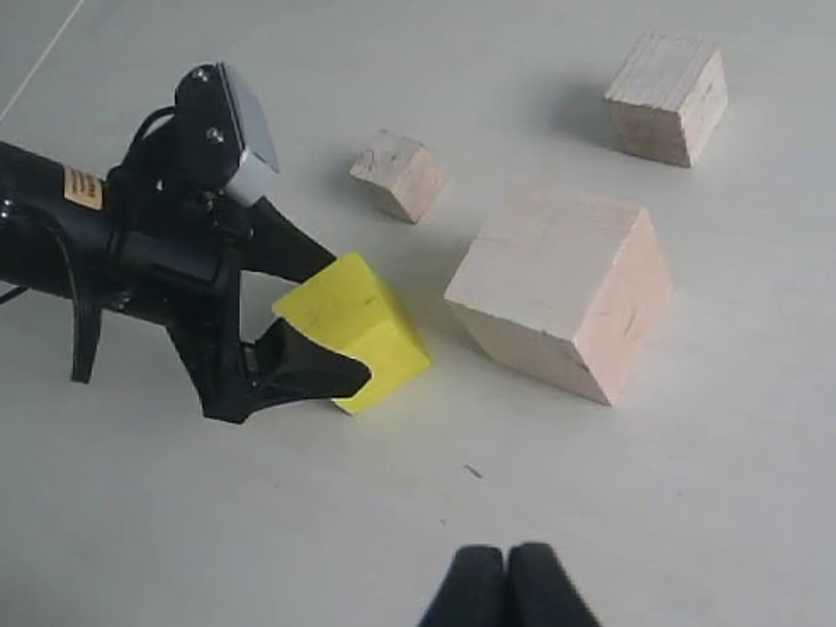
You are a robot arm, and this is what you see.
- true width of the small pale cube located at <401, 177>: 5.4 cm
